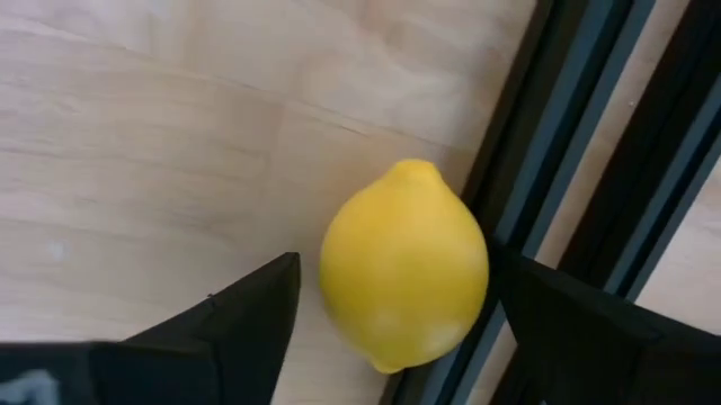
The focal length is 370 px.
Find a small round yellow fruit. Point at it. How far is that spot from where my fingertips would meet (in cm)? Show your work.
Where the fingertips would meet: pixel (397, 265), depth ≈ 10.9 cm
Small round yellow fruit: pixel (406, 264), depth ≈ 8.5 cm
Forward = object depth - fingertip depth = 8.5 - 10.9 = -2.4 cm
Right of the fingertips ≈ 0.0 cm
Down from the fingertips ≈ -0.4 cm
Total distance = √(forward² + right² + down²) = √((-2.4)² + 0.0² + (-0.4)²) = 2.4 cm
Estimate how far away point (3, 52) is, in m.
0.07
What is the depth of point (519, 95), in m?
0.11
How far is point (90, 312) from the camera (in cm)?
9.7
